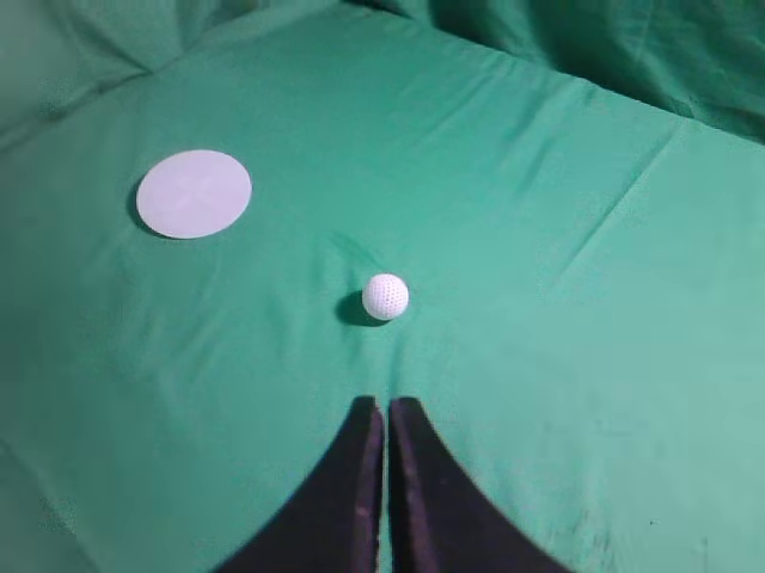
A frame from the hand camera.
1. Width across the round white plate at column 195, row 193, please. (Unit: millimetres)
124 mm
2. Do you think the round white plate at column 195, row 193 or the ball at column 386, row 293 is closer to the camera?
The nearer one is the ball.
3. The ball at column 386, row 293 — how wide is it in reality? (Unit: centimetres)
About 3.8 cm across.
